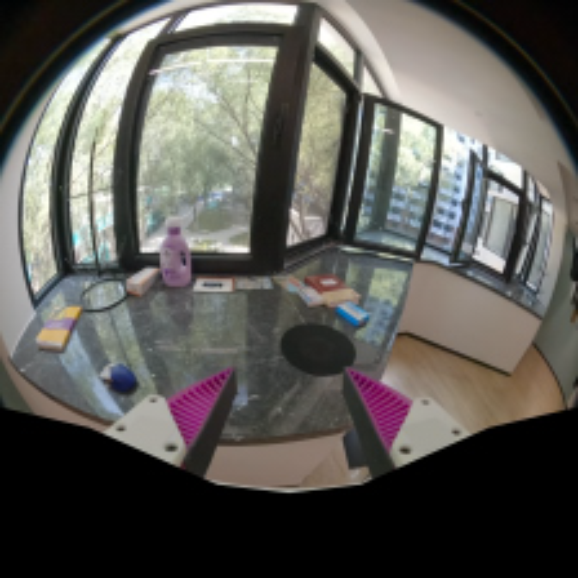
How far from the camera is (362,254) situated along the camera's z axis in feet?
4.93

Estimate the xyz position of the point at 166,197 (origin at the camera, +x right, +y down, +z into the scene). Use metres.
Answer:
(-0.512, -0.378, 0.784)

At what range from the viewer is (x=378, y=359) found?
1.989 feet

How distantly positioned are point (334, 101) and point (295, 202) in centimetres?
72.9

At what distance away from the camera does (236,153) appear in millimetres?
759

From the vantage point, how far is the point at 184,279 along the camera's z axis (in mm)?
823

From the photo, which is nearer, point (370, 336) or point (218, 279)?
point (370, 336)

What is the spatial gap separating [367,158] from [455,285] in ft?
4.68

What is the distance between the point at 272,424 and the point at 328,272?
0.84 meters

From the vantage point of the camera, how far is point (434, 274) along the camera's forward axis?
70.87 inches

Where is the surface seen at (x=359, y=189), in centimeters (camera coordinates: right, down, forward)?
(46.7, -65.3, 134.6)

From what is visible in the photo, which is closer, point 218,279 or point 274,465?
point 274,465

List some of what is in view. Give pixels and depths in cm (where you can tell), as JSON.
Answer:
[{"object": "purple bottle", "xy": [174, 254], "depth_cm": 75.7}, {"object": "blue box", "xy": [352, 316], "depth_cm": 75.8}, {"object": "glass table", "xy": [233, 349]}]

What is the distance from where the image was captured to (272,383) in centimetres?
49.9

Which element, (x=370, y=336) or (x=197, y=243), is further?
(x=197, y=243)

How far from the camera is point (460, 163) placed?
1300mm

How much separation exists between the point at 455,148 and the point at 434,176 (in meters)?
0.57

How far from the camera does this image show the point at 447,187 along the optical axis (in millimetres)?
1468
